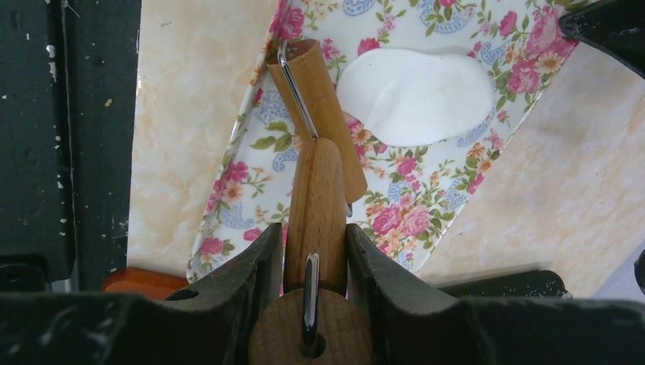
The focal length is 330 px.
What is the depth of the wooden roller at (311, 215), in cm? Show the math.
Actual size ≈ 2.3 cm
Edge pixels: (290, 214), (345, 217)
Size in the image = √((345 - 290)² + (217 - 214)²) = 55 px
Distance from the camera = focal length · actual size / size in the image = 330 · 2.3 / 55 = 13.8 cm
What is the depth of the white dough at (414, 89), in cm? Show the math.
Actual size ≈ 6.8 cm
Edge pixels: (414, 52), (414, 145)
Size in the image = 145 - 52 = 93 px
Distance from the camera = focal length · actual size / size in the image = 330 · 6.8 / 93 = 24.1 cm
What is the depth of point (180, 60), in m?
0.18
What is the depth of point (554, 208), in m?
0.38
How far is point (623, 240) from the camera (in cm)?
48.8
